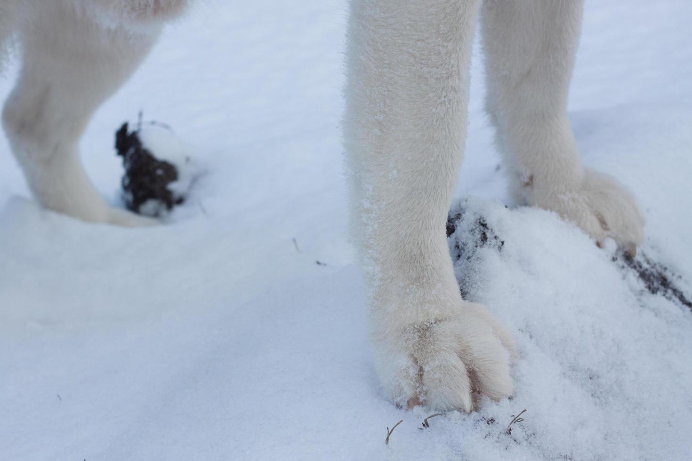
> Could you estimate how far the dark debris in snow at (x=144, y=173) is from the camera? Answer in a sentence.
Seen from the camera, the dark debris in snow at (x=144, y=173) lies at a depth of 832 millimetres.
